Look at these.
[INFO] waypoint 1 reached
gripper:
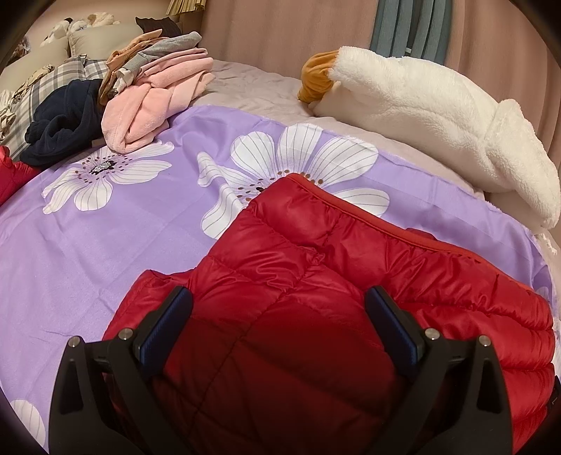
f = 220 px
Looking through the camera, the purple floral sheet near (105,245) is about 14.5 cm away.
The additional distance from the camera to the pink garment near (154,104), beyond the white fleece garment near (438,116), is 7.8 cm.
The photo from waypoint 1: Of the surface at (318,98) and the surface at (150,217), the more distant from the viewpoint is the surface at (318,98).
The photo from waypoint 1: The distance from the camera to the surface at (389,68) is 22.1 cm.
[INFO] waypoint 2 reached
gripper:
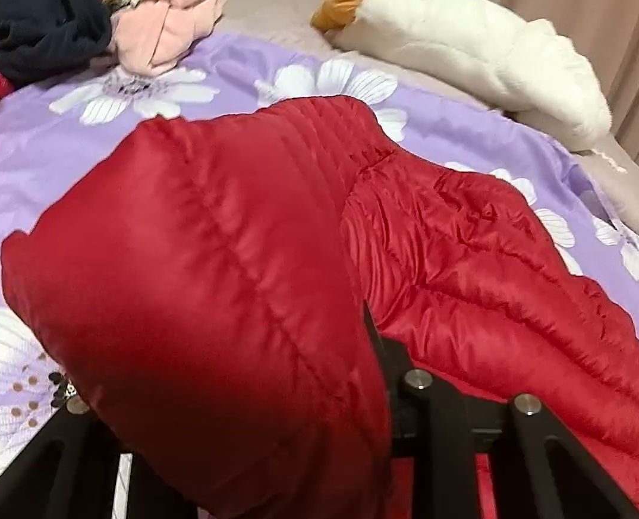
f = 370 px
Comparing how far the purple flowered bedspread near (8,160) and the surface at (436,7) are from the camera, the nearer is the purple flowered bedspread near (8,160).
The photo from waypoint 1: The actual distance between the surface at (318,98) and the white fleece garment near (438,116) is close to 24.2 cm.
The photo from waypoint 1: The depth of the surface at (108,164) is 24.5 cm.
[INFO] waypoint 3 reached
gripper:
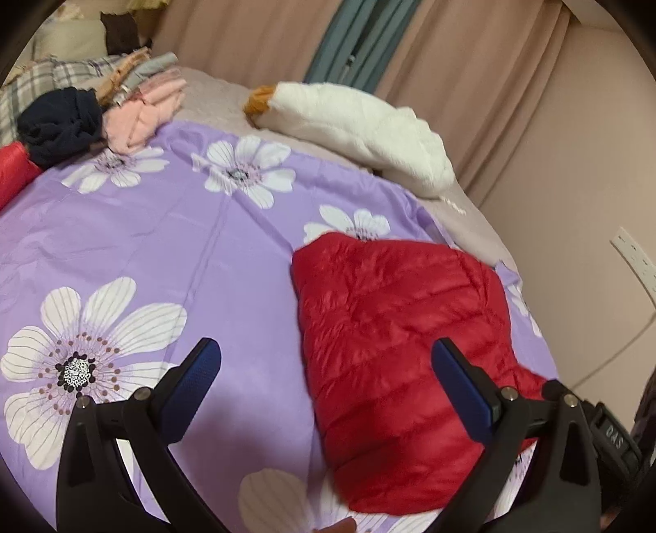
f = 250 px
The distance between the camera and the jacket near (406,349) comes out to 19.0 cm.
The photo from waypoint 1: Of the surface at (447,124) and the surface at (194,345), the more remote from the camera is the surface at (447,124).
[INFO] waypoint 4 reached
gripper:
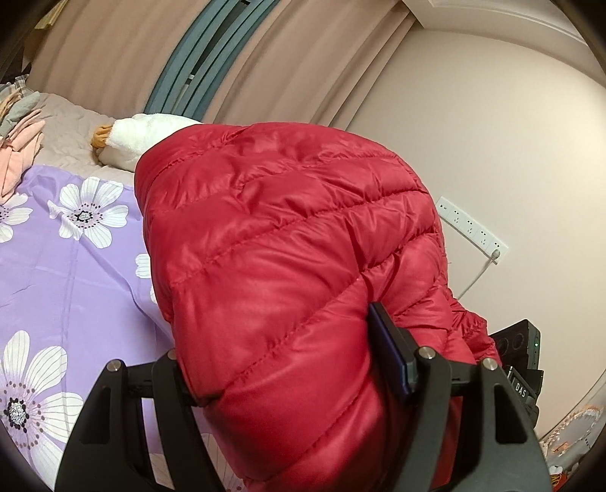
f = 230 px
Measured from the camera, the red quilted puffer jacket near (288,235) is 8.7 cm away.
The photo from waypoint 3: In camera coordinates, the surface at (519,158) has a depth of 106.4 cm.
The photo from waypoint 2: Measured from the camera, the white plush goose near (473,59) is 48.1 cm away.
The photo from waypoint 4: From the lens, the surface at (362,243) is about 9.9 cm away.
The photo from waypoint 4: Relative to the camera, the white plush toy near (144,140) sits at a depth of 42.1 cm.
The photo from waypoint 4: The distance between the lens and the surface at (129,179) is 42.7 cm.
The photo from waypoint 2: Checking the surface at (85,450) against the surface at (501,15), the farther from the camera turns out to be the surface at (501,15).
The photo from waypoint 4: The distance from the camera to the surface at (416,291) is 11.0 cm.
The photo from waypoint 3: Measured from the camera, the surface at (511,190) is 112.0 cm away.
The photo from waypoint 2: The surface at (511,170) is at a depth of 48.5 cm.
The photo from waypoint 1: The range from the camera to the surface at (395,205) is 20.7 cm.
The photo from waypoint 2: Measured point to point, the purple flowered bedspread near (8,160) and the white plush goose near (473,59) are 64.0 cm apart.
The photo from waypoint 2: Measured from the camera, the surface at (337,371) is 6.8 cm away.
